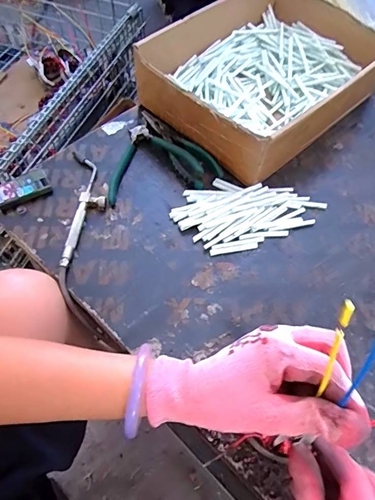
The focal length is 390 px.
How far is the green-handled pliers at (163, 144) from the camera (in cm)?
51.8
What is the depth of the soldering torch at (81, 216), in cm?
49.0
